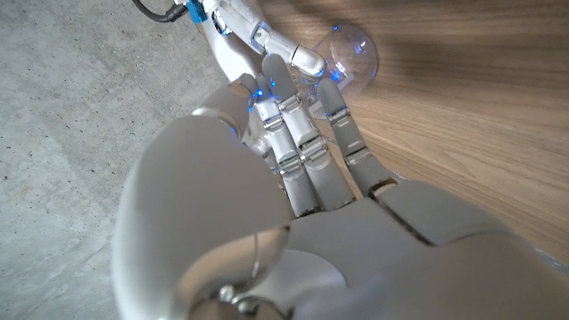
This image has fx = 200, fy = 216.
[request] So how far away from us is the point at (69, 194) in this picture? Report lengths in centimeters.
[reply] 65.4 cm
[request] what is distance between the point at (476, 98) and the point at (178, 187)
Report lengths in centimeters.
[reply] 22.4 cm
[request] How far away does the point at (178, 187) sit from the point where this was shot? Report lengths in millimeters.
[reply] 52 mm
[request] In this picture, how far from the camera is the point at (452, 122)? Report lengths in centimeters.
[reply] 19.2 cm
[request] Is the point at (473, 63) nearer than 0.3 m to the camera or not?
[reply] yes
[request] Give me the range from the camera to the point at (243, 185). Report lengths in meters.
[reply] 0.059 m
